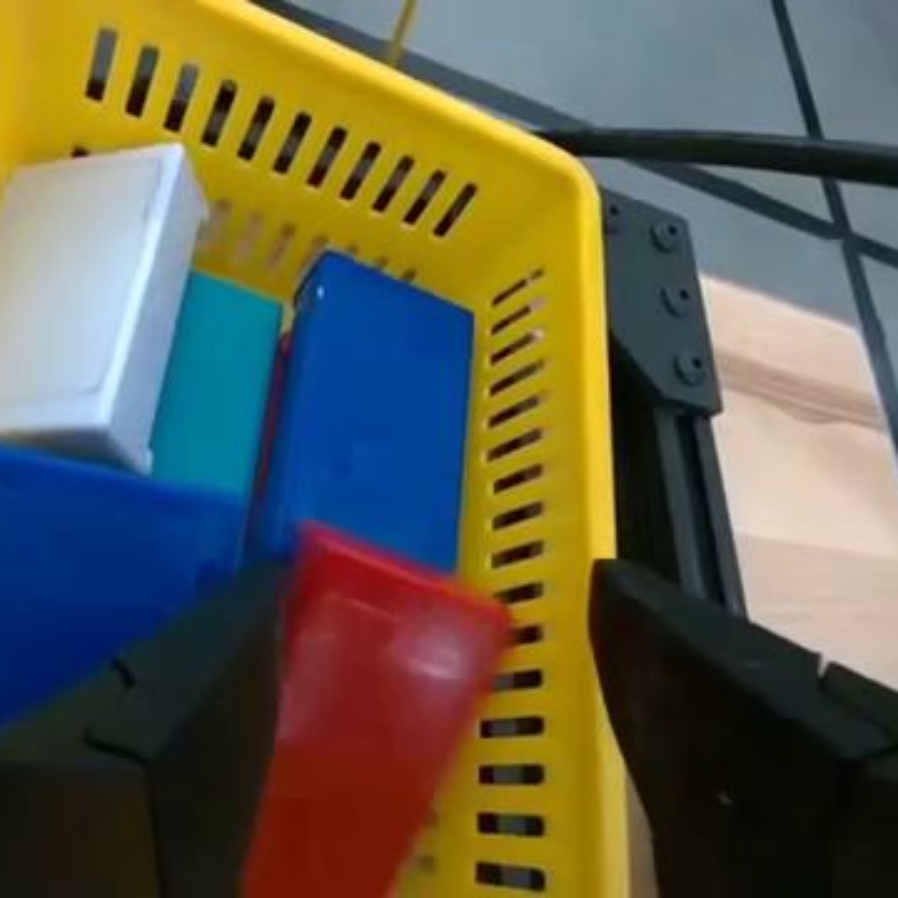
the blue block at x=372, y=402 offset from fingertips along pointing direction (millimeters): 45
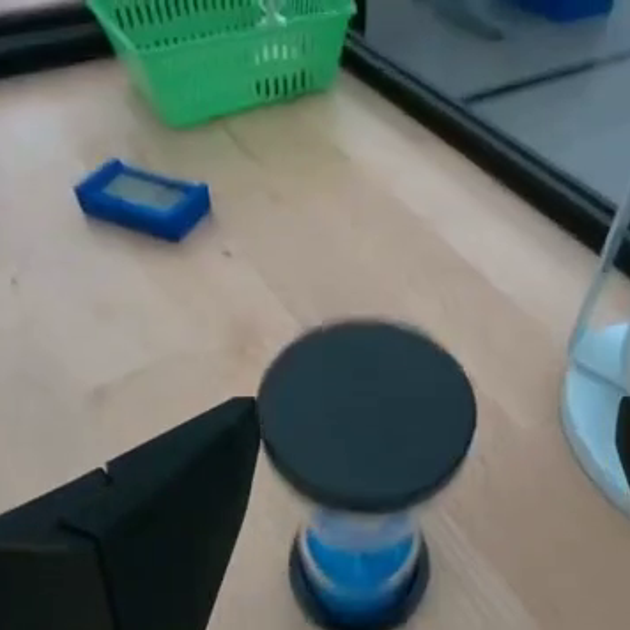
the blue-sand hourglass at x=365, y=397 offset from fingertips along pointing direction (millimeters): 13
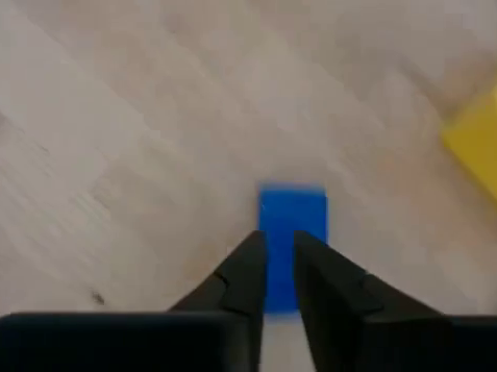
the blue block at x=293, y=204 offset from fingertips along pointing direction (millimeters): 64
